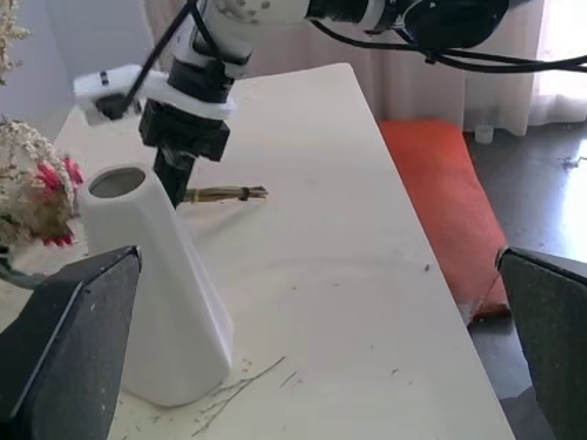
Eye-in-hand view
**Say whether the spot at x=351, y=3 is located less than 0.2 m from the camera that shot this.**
No

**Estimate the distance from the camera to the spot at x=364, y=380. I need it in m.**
~0.332 m

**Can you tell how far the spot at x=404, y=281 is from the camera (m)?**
~0.397 m

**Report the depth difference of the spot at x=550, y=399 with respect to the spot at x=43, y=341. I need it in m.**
~0.023 m

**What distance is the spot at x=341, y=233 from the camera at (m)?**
~0.450 m

